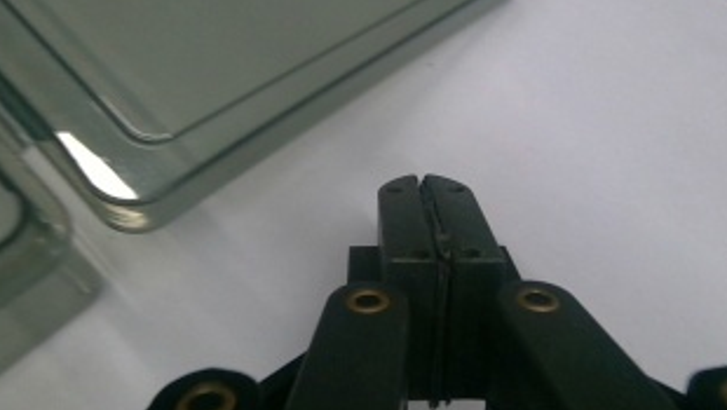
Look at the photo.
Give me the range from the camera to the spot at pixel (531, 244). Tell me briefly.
Roughly 4.9 in.
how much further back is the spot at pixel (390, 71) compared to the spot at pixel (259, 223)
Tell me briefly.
Looks like 0.9 in.
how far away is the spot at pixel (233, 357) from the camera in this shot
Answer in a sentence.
It's about 4.0 in away.
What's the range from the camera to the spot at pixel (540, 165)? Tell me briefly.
5.2 in from the camera.
